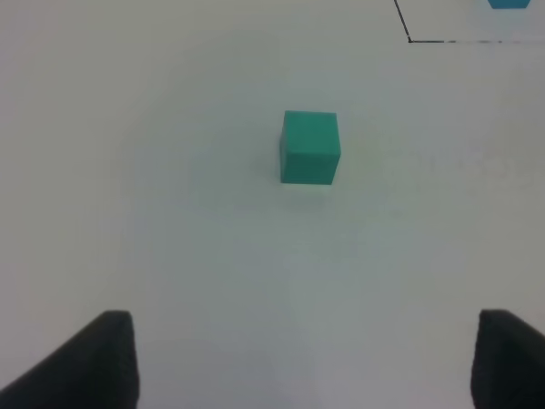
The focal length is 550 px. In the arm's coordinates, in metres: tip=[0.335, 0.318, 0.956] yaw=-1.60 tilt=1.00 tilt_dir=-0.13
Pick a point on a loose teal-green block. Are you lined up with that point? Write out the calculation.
Loose teal-green block: at (309, 148)
Going straight down, the gripper lands: below the image
Error right in the image ≈ 0.036 m
Error up in the image ≈ 0.203 m
Image right, in the arm's axes = (cos(yaw), sin(yaw)) = (cos(-1.60), sin(-1.60)) = (-0.029, -1.000)
Image up, in the arm's axes = (-sin(yaw), cos(yaw)) = (1.000, -0.029)
Move = error right * image right + error up * image up = 0.036 * (-0.029, -1.000) + 0.203 * (1.000, -0.029) = (0.202, -0.042) m
Goal = tip + move = (0.335, 0.318) + (0.202, -0.042) = (0.537, 0.276) m
Length of the move = sqrt(0.202^2 + (-0.042)^2) = 0.206 m
Lined up (within 0.02 m)? 0.206 >= 0.02, so no
